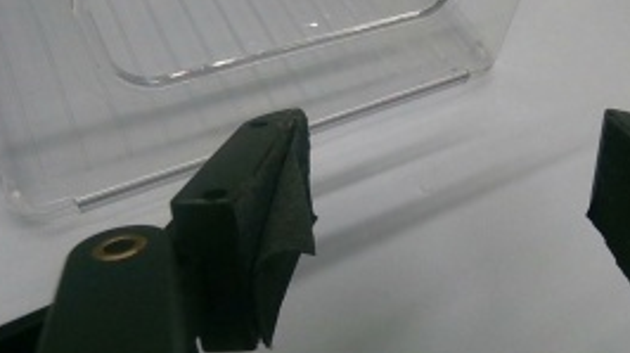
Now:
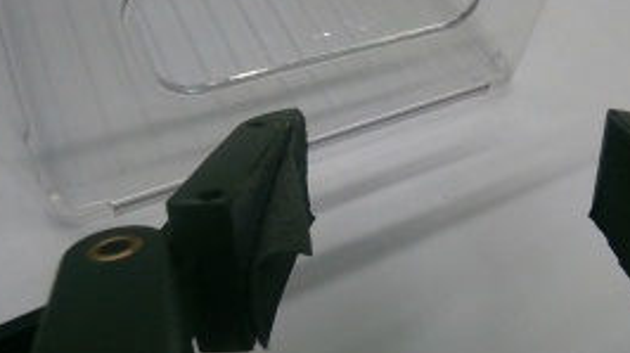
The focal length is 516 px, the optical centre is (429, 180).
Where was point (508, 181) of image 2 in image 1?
[488, 171]
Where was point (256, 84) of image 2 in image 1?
[226, 74]
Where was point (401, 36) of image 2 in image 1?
[379, 24]
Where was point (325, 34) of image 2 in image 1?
[300, 22]
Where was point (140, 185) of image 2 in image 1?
[108, 181]
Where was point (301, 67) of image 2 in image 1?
[276, 57]
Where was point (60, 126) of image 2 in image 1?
[21, 121]
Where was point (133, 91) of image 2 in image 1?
[99, 83]
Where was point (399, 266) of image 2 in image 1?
[377, 260]
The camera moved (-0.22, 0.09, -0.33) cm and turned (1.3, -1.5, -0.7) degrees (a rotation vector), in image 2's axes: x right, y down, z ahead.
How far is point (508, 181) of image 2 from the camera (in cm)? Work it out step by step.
Same point in image 1: (488, 171)
Lens distortion: small
With the camera's turn undone = (488, 171) rotated by (-1.3, 1.5, 0.7) degrees = (502, 184)
Disparity in x = 502 − 508 = -6 px, too small to triangulate
Depth ≈ 16.9 cm
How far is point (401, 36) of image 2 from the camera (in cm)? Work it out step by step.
Same point in image 1: (379, 24)
Lens distortion: small
With the camera's turn undone = (379, 24) rotated by (-1.3, 1.5, 0.7) degrees = (395, 37)
Disparity in x = 395 − 401 = -6 px, too small to triangulate
Depth ≈ 19.5 cm
